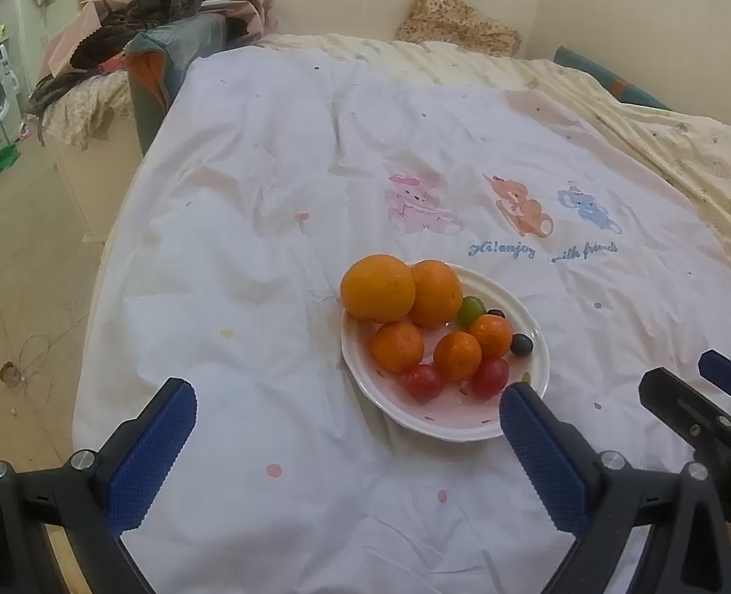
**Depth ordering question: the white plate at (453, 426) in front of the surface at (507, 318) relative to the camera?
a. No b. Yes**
b

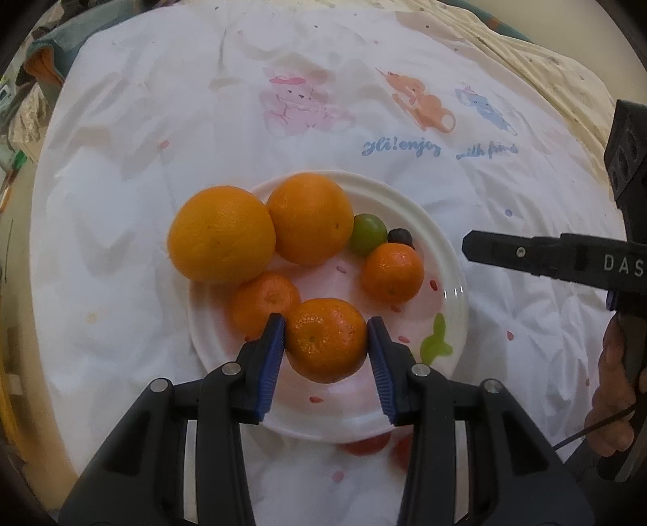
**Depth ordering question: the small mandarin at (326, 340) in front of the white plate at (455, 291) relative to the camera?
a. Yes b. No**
a

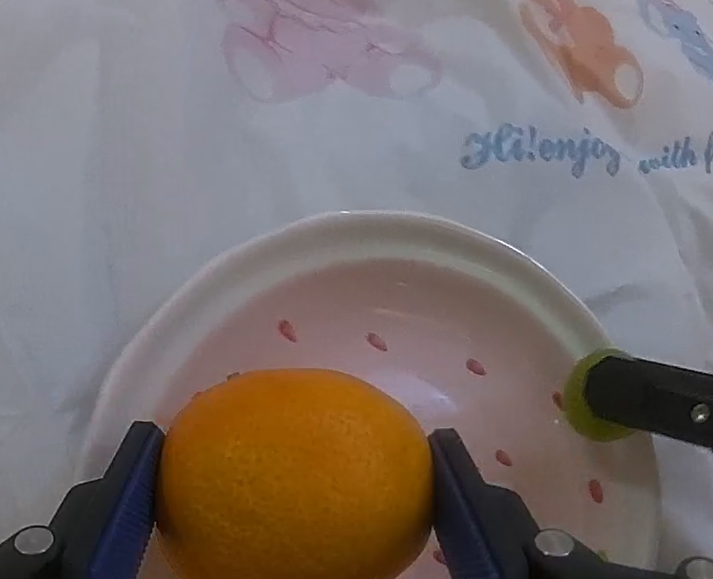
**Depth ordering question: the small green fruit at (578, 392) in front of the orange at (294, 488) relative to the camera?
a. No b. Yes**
a

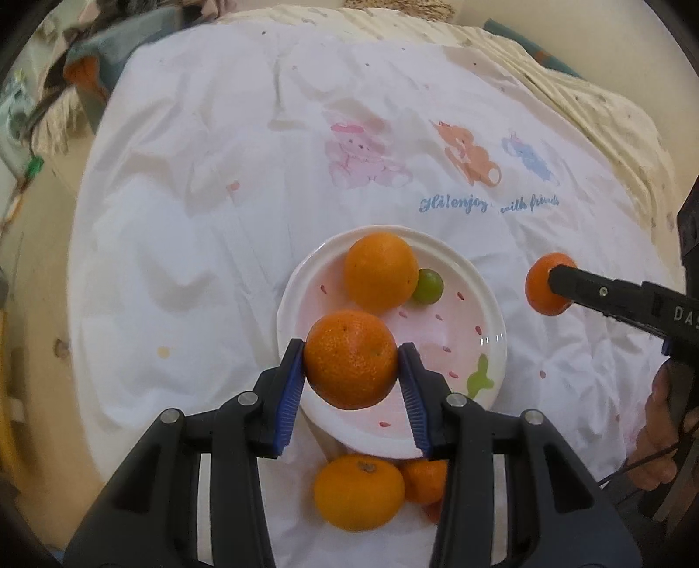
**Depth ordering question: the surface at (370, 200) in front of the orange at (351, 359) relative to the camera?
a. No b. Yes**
a

